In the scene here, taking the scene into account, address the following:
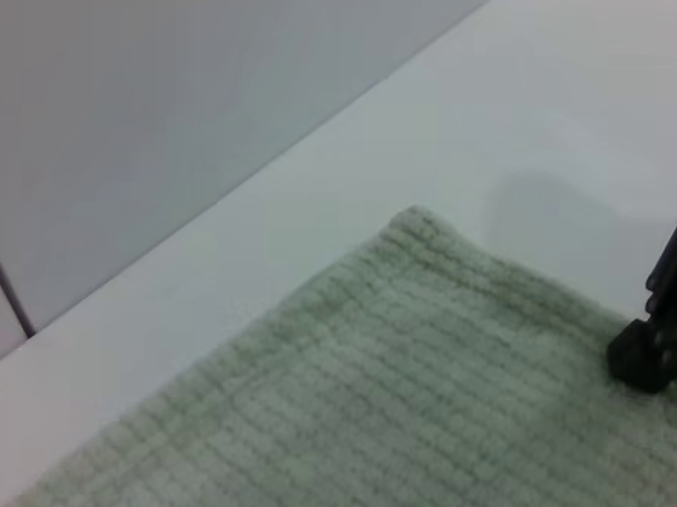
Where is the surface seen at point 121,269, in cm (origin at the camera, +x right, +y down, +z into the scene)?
(-10.0, 0.7, 42.7)

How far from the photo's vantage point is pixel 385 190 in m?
0.44

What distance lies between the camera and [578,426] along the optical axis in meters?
0.33

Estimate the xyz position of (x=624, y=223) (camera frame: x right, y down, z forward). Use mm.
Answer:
(123, -13, 408)

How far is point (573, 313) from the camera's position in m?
0.37

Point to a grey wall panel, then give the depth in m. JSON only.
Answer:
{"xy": [132, 92], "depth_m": 0.386}

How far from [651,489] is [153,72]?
24.9cm

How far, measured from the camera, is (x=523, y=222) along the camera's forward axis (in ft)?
1.36

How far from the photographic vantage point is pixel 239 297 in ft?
1.32

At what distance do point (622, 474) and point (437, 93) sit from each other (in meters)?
0.24

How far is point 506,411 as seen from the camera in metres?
0.34

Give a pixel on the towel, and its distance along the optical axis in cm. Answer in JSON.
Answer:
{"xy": [362, 487], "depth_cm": 32.4}

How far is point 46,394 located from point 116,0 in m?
0.16

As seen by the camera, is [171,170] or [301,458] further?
[171,170]

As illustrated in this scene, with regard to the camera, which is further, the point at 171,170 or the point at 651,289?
the point at 171,170

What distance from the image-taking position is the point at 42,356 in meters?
0.39

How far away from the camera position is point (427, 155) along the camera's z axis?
1.506 ft

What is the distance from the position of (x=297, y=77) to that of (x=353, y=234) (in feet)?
0.29
